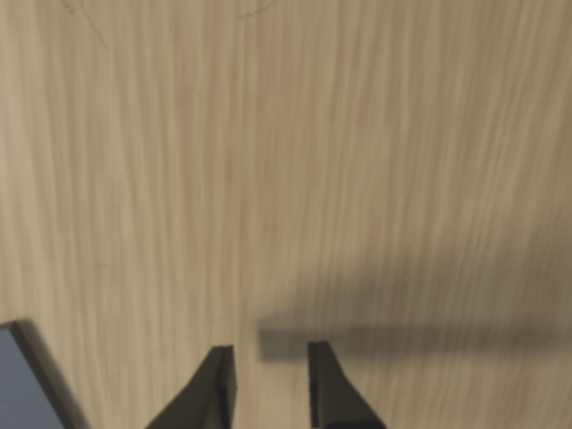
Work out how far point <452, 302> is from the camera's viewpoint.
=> roughly 17.1 centimeters
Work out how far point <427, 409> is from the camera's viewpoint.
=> roughly 18.7 centimeters
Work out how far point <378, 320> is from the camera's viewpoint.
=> roughly 17.4 centimeters
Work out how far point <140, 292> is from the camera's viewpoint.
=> roughly 16.9 centimeters
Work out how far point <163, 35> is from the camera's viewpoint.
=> roughly 14.1 centimeters
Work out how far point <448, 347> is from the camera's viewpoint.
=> roughly 17.8 centimeters
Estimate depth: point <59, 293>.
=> roughly 16.9 centimeters
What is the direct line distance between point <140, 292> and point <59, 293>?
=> roughly 2.4 centimeters
